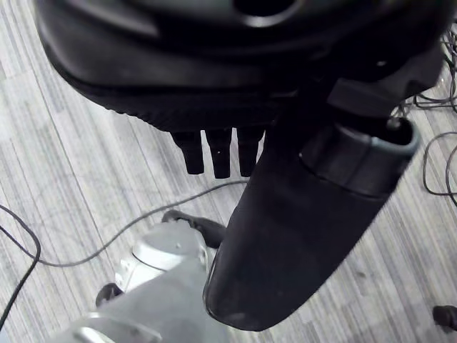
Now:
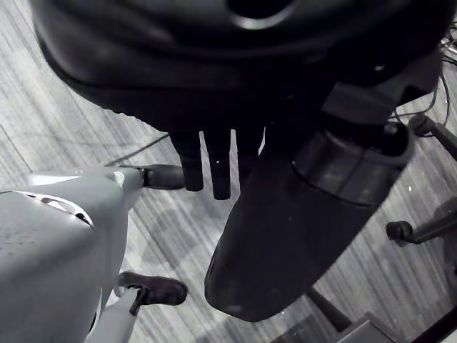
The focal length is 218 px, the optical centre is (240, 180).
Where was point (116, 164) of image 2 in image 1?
[166, 209]
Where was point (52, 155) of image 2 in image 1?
[110, 194]
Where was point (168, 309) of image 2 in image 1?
out of view
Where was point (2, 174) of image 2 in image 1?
[60, 206]
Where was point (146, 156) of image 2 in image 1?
[196, 205]
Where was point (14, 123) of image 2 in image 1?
[82, 161]
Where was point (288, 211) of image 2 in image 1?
on the gripper
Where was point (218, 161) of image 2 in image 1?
moved
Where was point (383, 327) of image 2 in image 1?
out of view
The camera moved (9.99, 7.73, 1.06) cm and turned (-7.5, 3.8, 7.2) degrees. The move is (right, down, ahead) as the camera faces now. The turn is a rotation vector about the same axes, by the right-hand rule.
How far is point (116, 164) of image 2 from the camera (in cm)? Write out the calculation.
Same point in image 1: (166, 209)
Lens distortion: small
Without the rotation = (166, 209) rotated by (7.5, -3.8, -7.2) degrees = (153, 191)
Parallax in x = 153 - 116 = 37 px
Pixels from centre = 153 - 240 = -87 px
Depth = (focal length * move right - pixels from centre * move ahead) / parallax = (218 * 9.99 - (-87) * 1.06) / 37 = (2177.82 - (-92.22)) / 37 = 2270.04 / 37 = 61.4 cm
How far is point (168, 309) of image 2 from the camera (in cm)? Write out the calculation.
Same point in image 1: out of view, so can't triangulate
Depth ≈ 66.3 cm
